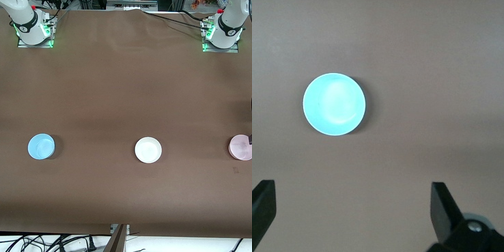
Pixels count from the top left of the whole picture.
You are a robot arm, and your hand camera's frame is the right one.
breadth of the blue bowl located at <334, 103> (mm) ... 123
